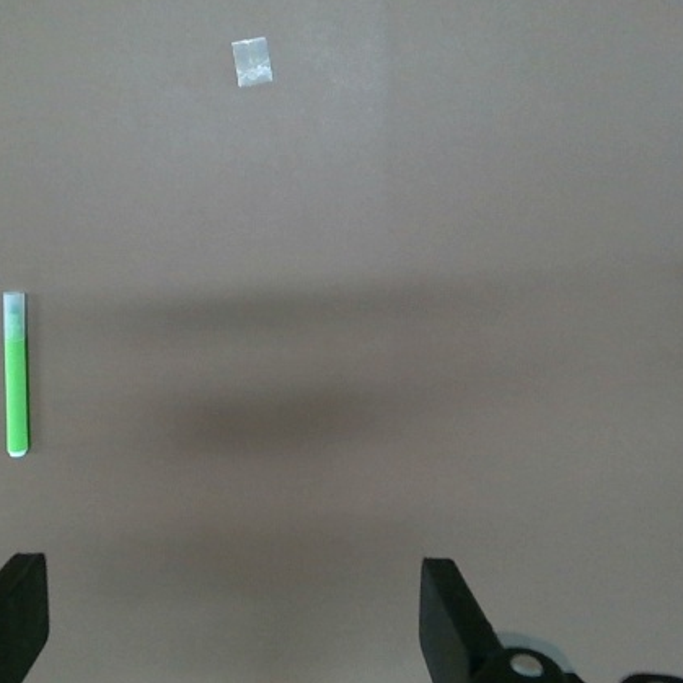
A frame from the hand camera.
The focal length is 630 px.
The green pen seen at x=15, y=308 is on the left or the right of the end effector? -> Left
Do the fingers need to come up or go down in the wrist cam's view to aim at the green pen? -> Up
Please estimate how far the green pen lies ahead of the gripper tips along its pointing axis. I need it in cm. -> 33.0 centimeters
